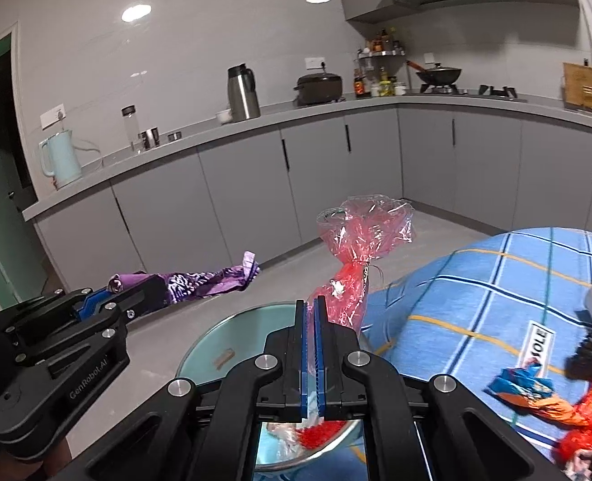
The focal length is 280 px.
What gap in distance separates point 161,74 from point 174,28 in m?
0.320

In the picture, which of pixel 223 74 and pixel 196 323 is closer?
pixel 196 323

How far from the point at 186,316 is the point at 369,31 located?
251.3cm

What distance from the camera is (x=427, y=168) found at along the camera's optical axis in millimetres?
1554

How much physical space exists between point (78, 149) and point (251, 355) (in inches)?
62.84

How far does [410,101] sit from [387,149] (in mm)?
351

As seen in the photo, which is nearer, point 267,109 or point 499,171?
point 499,171

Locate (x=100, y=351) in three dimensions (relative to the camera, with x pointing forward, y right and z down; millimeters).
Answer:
(90, -83, 47)

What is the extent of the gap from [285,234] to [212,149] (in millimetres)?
577

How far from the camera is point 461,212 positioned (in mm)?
1459

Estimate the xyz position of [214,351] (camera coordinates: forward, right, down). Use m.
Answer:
(0.336, -0.108, 0.145)

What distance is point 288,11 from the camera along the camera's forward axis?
1.486 meters

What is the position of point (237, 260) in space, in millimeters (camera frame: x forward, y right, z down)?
(1347, -284, 96)

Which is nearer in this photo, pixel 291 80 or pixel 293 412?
pixel 293 412

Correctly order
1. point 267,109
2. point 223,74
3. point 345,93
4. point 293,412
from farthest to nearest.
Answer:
1. point 345,93
2. point 267,109
3. point 223,74
4. point 293,412

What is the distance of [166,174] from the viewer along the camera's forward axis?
102.3 cm

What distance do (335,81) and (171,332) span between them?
162.7 centimetres

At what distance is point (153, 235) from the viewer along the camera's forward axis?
108.0 cm

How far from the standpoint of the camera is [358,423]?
198 mm

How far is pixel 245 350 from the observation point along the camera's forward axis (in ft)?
1.214

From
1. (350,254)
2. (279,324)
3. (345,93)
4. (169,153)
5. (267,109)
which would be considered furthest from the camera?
(345,93)

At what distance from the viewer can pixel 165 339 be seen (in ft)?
3.738

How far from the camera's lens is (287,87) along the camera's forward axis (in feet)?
5.654
